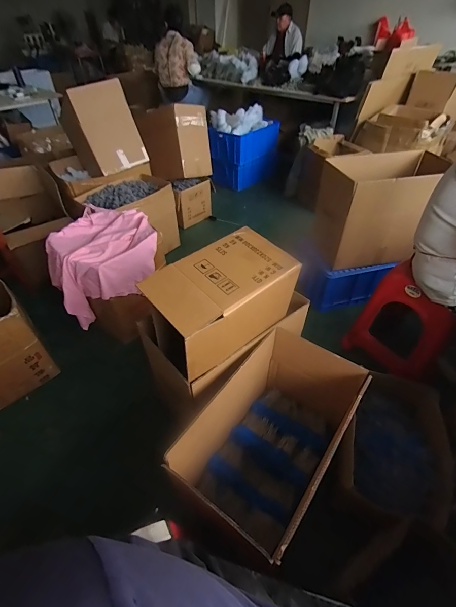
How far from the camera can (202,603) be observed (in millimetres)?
140

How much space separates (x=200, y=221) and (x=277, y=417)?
2.098m

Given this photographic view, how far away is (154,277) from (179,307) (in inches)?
4.57

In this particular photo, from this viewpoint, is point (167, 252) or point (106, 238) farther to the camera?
point (167, 252)

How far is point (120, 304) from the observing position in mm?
1561

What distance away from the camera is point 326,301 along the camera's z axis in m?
1.732

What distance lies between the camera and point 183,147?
239.2 centimetres

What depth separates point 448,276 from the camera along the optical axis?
1026 millimetres

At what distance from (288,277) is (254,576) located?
665 mm

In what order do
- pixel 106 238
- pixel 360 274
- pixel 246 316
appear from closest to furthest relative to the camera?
pixel 246 316
pixel 106 238
pixel 360 274

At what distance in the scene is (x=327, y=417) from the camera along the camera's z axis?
43.45 inches

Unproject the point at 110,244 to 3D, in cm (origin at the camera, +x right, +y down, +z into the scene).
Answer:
(-56.9, -28.2, 145.8)

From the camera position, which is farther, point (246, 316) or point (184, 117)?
point (184, 117)

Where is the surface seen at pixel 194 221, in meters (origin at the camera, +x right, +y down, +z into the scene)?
(-0.313, -0.755, 2.786)

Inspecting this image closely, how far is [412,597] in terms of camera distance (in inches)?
24.69

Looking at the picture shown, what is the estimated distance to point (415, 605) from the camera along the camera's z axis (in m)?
0.613

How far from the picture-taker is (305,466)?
1.011 m

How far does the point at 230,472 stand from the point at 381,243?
134.5cm

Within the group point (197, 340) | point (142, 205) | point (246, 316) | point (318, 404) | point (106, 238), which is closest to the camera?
point (197, 340)

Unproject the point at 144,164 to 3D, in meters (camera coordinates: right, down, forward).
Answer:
(-0.629, -1.046, 2.291)

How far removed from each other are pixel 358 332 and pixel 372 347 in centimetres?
9.2

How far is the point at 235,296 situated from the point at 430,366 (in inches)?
41.67

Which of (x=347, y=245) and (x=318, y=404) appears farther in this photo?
(x=347, y=245)
